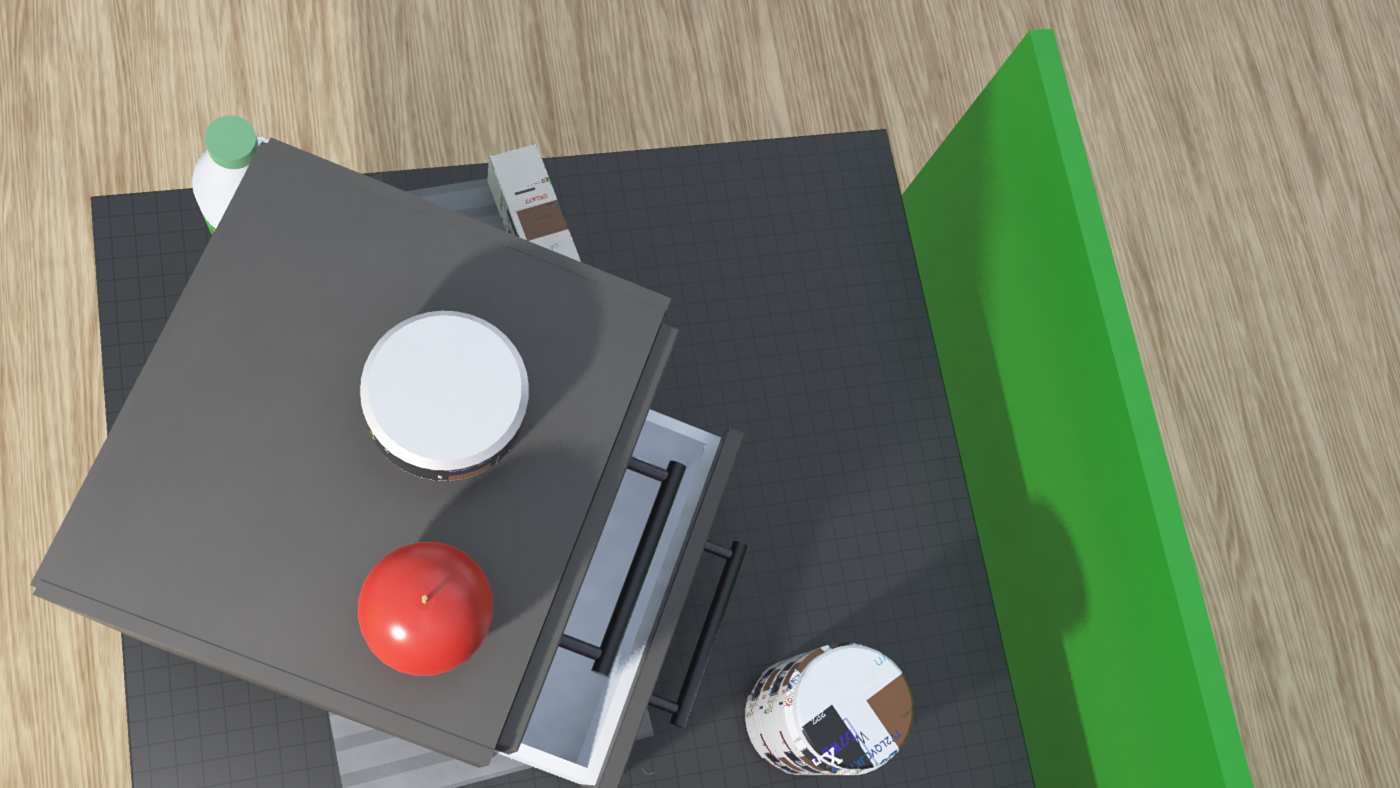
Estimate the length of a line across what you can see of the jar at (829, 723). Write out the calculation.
Physical size ≈ 8.2 cm
Endpoints: (829, 644), (829, 774)
Size in the image = 774 - 644 = 130 px
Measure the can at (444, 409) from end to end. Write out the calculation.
Physical size ≈ 8.8 cm
Endpoints: (444, 311), (444, 480)
Size in the image = 480 - 311 = 169 px
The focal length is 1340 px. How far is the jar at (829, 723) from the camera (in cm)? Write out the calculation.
Depth = focal length * physical size / size in the image = 1340 * 8.2 / 130 = 84.5 cm
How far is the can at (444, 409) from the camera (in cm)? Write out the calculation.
Depth = focal length * physical size / size in the image = 1340 * 8.8 / 169 = 69.8 cm
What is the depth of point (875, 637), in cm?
101.5
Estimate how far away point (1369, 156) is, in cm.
195.8
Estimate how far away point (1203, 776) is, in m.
0.919
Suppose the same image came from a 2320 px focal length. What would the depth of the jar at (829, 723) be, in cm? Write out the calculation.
Depth = focal length * physical size / size in the image = 2320 * 8.2 / 130 = 146.3 cm
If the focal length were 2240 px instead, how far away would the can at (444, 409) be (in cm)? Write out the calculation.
Depth = focal length * physical size / size in the image = 2240 * 8.8 / 169 = 116.6 cm
